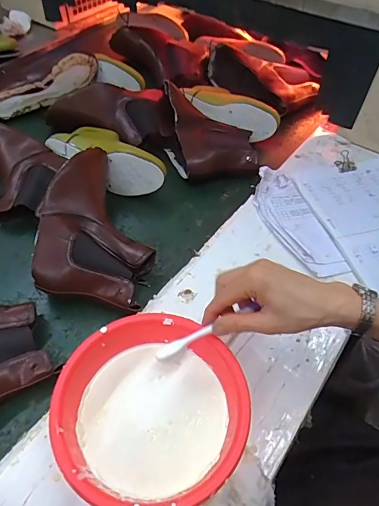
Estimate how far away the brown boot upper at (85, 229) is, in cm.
59.4
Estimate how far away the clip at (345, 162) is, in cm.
71.7
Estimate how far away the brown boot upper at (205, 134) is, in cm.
75.6
